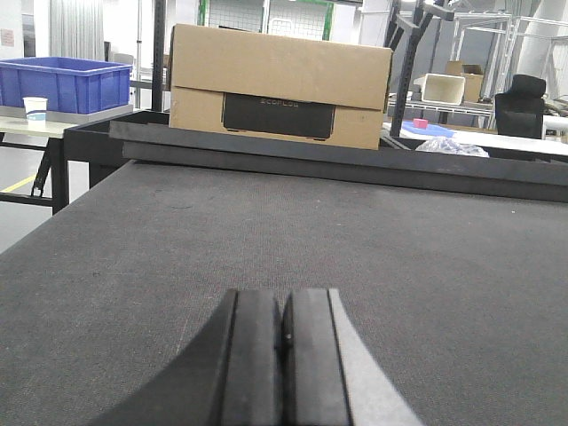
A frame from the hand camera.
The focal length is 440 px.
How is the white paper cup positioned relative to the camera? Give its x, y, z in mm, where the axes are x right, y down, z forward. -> (-733, -271, 1369)
